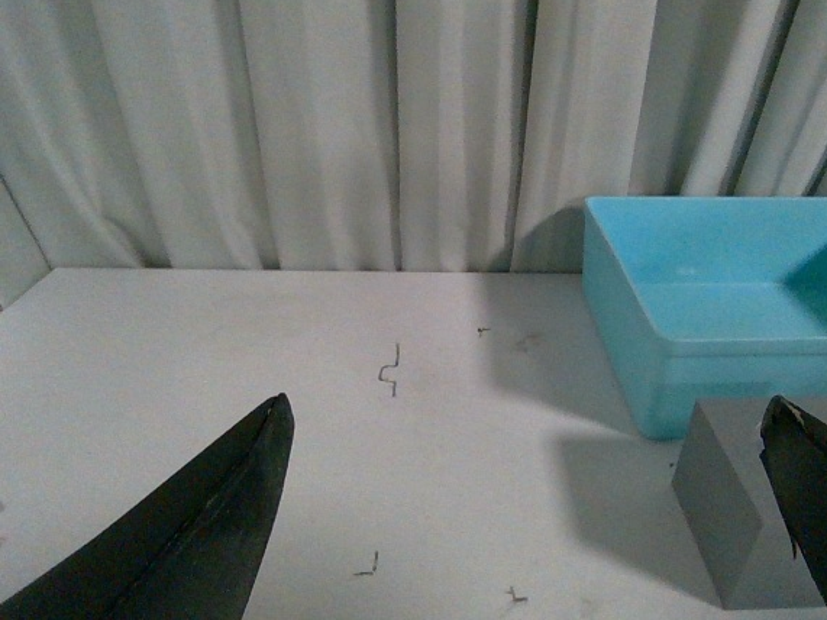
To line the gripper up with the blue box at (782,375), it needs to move 212 millimeters to the right.
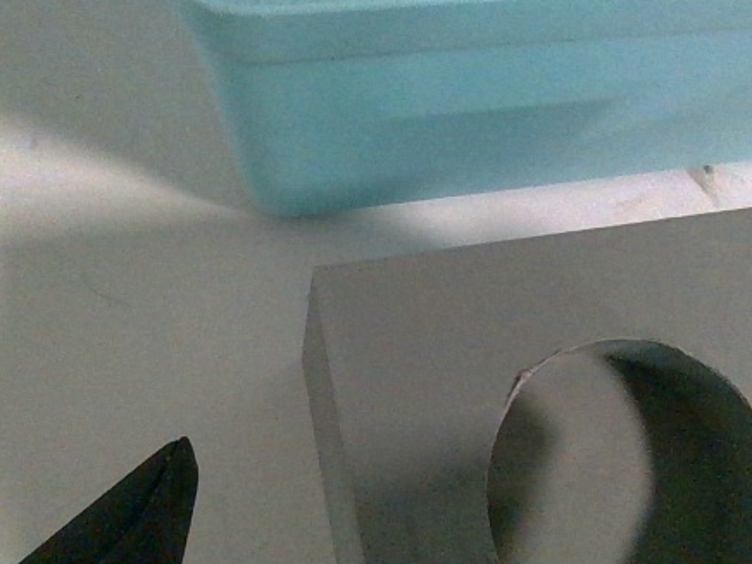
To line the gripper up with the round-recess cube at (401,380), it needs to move 9 millimeters to the left.
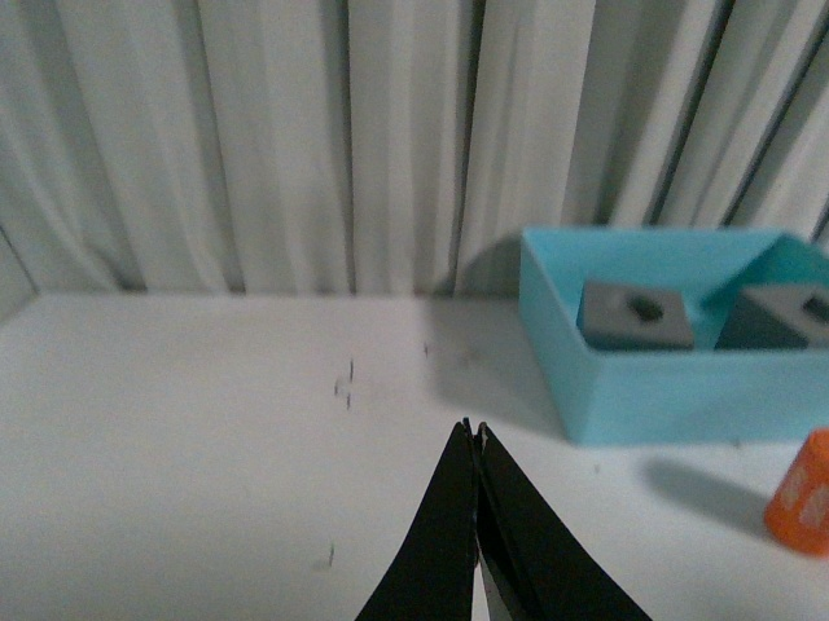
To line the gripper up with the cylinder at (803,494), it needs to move 253 millimeters to the right.
